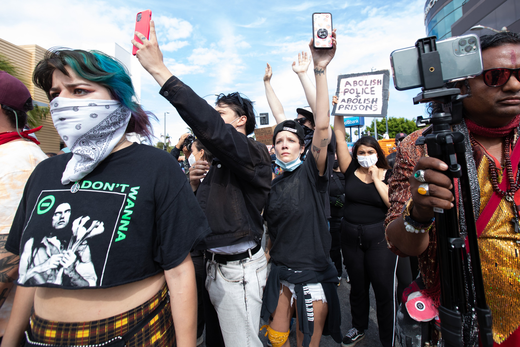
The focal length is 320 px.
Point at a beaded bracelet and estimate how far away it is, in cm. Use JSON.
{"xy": [417, 225], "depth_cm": 78.5}
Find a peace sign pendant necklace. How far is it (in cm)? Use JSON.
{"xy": [77, 182], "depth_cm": 85.6}
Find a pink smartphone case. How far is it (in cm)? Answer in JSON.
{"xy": [142, 26], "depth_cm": 96.1}
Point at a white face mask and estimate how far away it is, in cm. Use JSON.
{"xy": [88, 131], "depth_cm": 88.3}
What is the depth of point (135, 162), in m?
0.880
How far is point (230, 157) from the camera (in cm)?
110.3
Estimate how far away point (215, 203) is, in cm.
123.3
